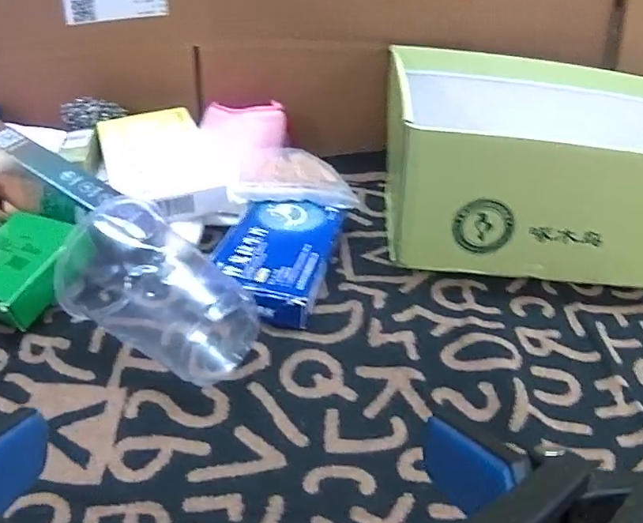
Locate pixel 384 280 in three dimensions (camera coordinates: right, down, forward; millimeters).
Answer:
(35, 11, 326)

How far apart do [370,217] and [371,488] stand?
210 mm

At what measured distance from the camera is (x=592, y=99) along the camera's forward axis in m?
0.419

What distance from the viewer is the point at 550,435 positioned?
0.235m

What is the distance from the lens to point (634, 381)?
0.870 feet

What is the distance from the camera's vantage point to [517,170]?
29.2 centimetres

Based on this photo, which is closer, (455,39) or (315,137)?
(455,39)

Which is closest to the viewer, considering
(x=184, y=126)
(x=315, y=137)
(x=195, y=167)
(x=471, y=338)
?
(x=471, y=338)

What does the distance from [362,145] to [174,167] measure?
0.574 feet

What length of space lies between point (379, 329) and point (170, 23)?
0.911 feet

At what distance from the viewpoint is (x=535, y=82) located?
0.417 meters

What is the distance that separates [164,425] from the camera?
0.229 metres

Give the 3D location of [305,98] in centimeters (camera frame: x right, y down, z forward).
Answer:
(-1.1, -12.6, 44.3)

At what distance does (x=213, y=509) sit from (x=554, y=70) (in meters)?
0.386

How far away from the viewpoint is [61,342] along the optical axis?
265mm

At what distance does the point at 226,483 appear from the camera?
0.208 meters

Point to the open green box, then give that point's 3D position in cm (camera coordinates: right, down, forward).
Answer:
(595, 224), at (15.6, -2.1, 30.6)

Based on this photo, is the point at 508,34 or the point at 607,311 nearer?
the point at 607,311

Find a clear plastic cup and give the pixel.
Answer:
[155, 294]
